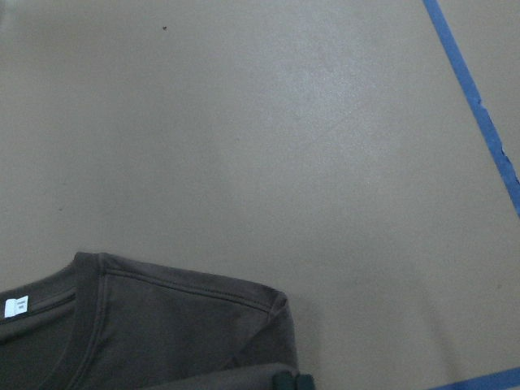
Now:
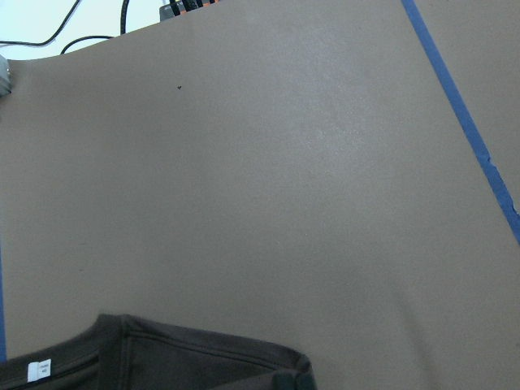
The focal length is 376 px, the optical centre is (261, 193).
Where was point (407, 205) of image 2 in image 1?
[393, 147]
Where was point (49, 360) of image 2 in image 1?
[26, 296]
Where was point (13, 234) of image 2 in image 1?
out of view
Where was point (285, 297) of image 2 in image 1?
[265, 237]
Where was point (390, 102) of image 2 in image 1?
[380, 44]
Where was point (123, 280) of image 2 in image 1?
[101, 220]
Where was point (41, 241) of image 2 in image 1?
[20, 181]
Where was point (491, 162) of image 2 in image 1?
[481, 105]
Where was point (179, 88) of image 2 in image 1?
[164, 28]
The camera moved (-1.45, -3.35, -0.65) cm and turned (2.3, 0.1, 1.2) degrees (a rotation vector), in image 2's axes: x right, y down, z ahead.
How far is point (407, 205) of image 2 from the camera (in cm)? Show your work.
In image 1: (393, 147)
Lens distortion: small
Without the rotation = (393, 147) rotated by (-2.3, -0.1, -1.2) degrees = (391, 160)
Disparity in y = 160 - 205 = -45 px
Pixels from centre = 160 - 193 = -33 px
Depth = (focal length · move down - pixels from centre · move ahead) / disparity = (376 · (-3.35) - (-33) · (-0.65)) / (-45) = (-1259.6 - 21.45) / (-45) = -1281.05 / (-45) = 28.5 cm
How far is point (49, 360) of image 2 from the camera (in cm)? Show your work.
In image 1: (26, 296)
Lens distortion: small
Without the rotation = (26, 296) rotated by (-2.3, -0.1, -1.2) degrees = (25, 318)
Disparity in y = 318 - 360 = -42 px
Pixels from centre = 318 - 193 = 125 px
Depth = (focal length · move down - pixels from centre · move ahead) / disparity = (376 · (-3.35) - 125 · (-0.65)) / (-42) = (-1259.6 - (-81.25)) / (-42) = -1178.35 / (-42) = 28.1 cm
